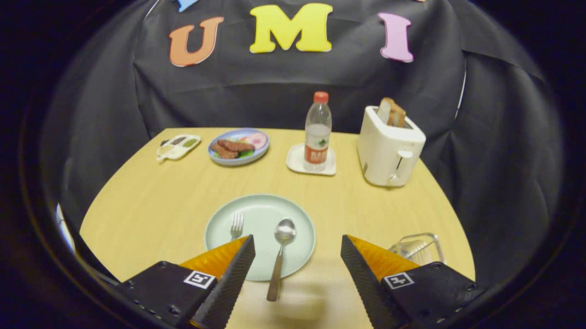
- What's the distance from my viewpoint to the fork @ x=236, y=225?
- 0.320 metres
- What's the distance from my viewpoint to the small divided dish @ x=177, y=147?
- 0.562 metres
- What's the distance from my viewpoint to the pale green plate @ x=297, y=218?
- 0.329 metres
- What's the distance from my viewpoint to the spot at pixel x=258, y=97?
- 0.718 metres
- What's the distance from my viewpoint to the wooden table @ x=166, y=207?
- 0.351 metres
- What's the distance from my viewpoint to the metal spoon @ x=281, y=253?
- 0.270 metres
